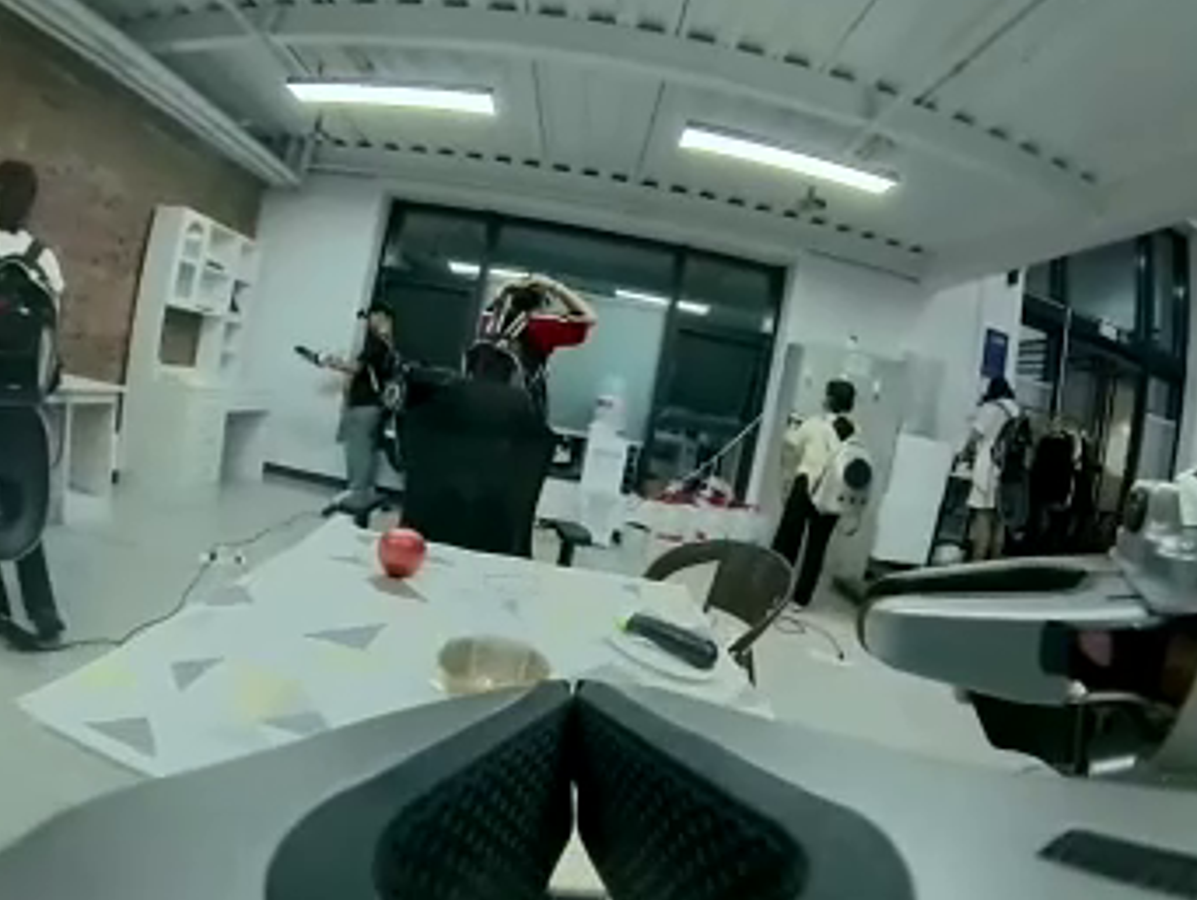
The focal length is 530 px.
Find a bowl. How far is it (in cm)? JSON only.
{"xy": [488, 667], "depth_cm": 53.6}
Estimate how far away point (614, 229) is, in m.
4.141
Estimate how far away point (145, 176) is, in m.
2.829
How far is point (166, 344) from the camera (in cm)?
326.6
